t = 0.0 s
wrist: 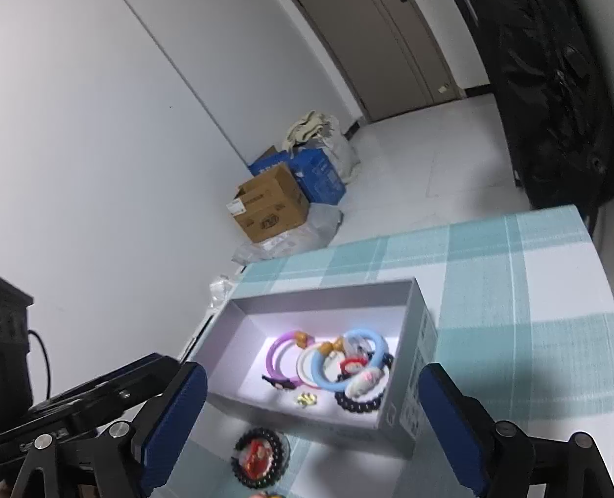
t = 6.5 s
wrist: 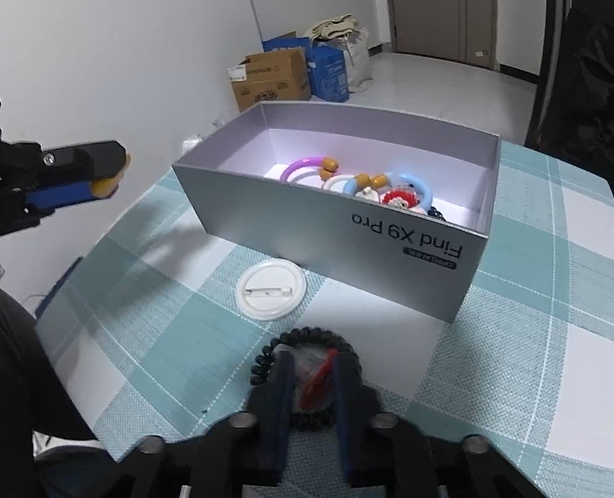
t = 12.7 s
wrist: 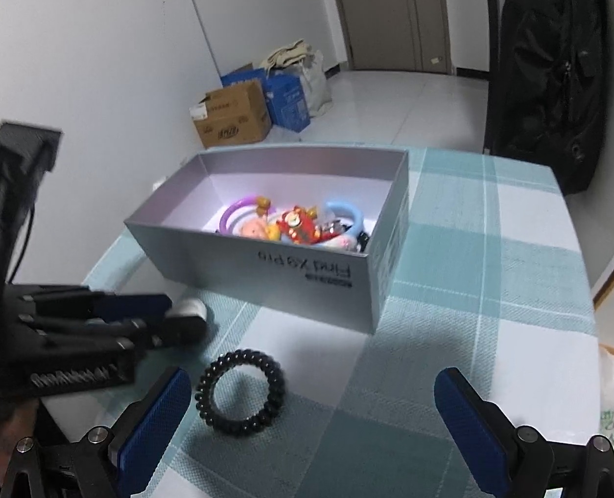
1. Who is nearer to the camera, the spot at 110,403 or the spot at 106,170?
the spot at 110,403
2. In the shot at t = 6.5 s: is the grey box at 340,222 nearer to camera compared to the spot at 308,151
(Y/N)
Y
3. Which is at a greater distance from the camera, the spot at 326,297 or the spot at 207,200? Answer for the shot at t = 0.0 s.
the spot at 207,200
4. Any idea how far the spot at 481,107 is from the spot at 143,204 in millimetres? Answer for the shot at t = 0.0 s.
approx. 1960 mm
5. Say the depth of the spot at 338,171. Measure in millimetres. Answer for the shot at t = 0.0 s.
approx. 1495 mm
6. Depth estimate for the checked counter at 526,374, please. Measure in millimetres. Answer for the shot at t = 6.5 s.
approx. 106 mm
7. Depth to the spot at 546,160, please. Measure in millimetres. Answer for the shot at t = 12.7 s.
approx. 313 mm
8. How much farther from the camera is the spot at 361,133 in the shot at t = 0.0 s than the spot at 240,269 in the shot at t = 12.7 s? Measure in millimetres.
2075 mm
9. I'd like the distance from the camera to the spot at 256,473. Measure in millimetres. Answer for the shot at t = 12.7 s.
approx. 111 mm
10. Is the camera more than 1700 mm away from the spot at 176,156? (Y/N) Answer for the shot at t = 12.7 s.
N
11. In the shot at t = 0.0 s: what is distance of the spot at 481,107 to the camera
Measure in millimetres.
approx. 1567 mm
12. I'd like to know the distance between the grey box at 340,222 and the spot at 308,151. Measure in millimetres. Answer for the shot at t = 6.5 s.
approx. 120 mm
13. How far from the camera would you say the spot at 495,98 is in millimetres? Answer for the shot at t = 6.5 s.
approx. 1261 mm
